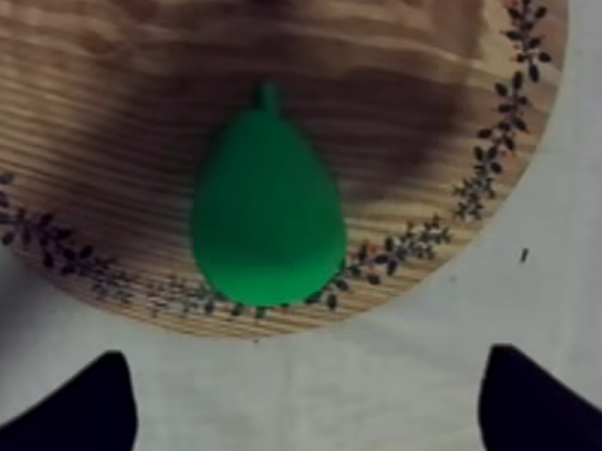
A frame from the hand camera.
- the pear at (266, 222) est. width: 6 centimetres
- measured depth of the wooden board at (109, 89): 24 centimetres
